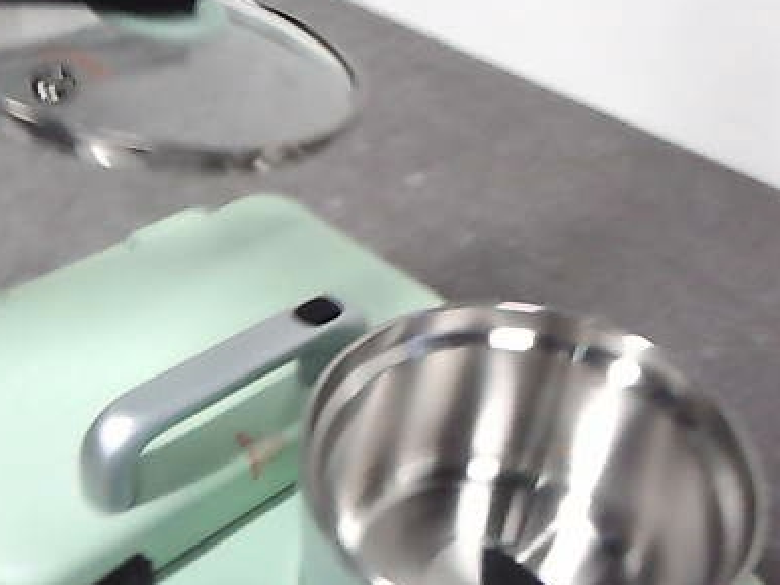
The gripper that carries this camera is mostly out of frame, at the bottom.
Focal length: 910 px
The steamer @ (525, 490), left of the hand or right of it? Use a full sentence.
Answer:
With respect to the fingers, the steamer @ (525, 490) is located on the right.
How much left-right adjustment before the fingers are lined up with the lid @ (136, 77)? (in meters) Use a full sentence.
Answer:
With respect to the gripper tips, the lateral displacement of the lid @ (136, 77) is 0.057m to the left.
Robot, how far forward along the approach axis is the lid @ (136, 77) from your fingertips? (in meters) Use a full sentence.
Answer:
The remaining forward travel before the fingers are even with the lid @ (136, 77) is 0.202m.
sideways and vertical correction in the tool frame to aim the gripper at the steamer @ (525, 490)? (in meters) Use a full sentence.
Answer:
Aligning the claw with the steamer @ (525, 490) in the gripper frame takes 0.088m to the right and 0.116m down.
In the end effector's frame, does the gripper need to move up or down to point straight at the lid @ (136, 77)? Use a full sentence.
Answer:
For pointing at the lid @ (136, 77), the required vertical shift in the gripper's frame is up.
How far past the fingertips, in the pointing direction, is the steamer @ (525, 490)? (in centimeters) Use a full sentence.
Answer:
The forward offset of the steamer @ (525, 490) from the gripper's fingertips along the tool axis is 23.3cm.
